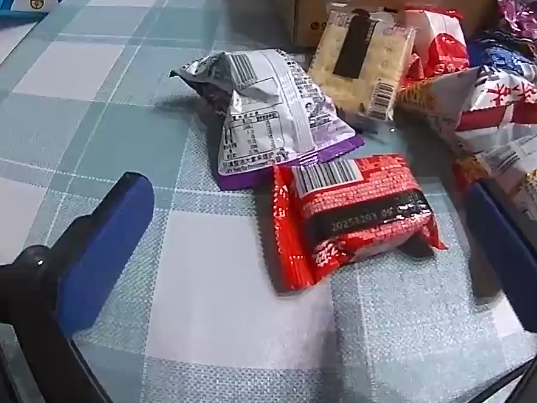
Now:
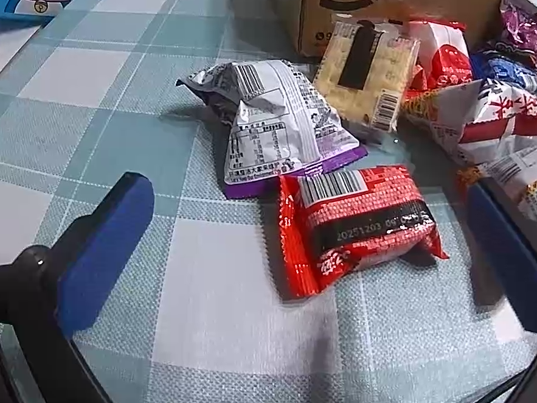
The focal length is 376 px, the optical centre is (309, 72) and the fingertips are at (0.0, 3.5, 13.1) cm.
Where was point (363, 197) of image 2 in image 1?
[358, 186]
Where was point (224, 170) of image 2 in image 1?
[217, 160]
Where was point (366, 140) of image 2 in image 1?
[362, 129]
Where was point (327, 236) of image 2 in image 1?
[322, 227]
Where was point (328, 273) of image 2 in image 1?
[323, 264]
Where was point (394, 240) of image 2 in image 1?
[391, 230]
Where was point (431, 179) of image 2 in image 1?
[428, 169]
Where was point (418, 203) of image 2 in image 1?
[414, 192]
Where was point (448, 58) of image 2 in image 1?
[445, 47]
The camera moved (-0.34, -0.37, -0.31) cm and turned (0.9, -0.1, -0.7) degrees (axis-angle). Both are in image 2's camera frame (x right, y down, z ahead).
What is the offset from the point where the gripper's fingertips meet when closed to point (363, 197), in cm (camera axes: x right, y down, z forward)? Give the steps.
Match in image 1: (358, 186)
Lens distortion: small
With the camera's turn undone = (358, 186) rotated by (-0.9, 0.1, 0.7) degrees = (357, 193)
Shift in x = 357 - 363 = -6 px, too small to triangulate
Depth by eye ≈ 20.1 cm
Right of the camera ≈ 3.0 cm
Down from the camera ≈ 7.0 cm
From the fingertips = (right, down, depth) - fingertips = (3.0, 7.0, 20.1) - (0.0, 3.5, 13.1) = (3.0, 3.5, 7.0) cm
Is that point where the fingertips would close? no
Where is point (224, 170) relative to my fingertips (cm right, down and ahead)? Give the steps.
Match in image 1: (217, 160)
Lens distortion: small
With the camera's turn undone = (217, 160) rotated by (-0.9, 0.1, 0.7) degrees = (216, 165)
Shift in x = 216 - 224 = -8 px, too small to triangulate
Depth by eye ≈ 23.5 cm
Right of the camera ≈ -5.6 cm
Down from the camera ≈ 6.4 cm
From the fingertips = (right, down, depth) - fingertips = (-5.6, 6.4, 23.5) - (0.0, 3.5, 13.1) = (-5.6, 2.9, 10.4) cm
Is that point where the fingertips would close? no
